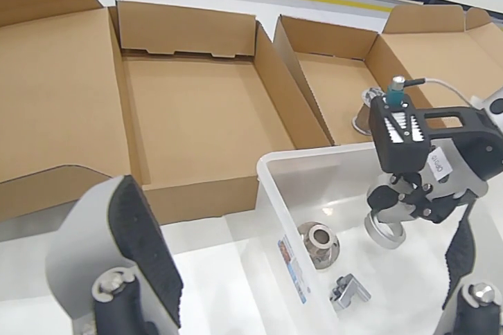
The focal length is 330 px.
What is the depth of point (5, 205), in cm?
25.5
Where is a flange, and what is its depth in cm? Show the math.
Pixel: (320, 243)
Edges: (312, 222), (331, 265)
Size in pixels = √((331 - 312)² + (265 - 222)²) = 47 px
Actual size ≈ 5.2 cm
Distance = focal length × actual size / size in pixels = 330 × 5.2 / 47 = 36.5 cm
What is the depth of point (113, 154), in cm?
31.0
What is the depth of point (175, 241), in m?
0.346
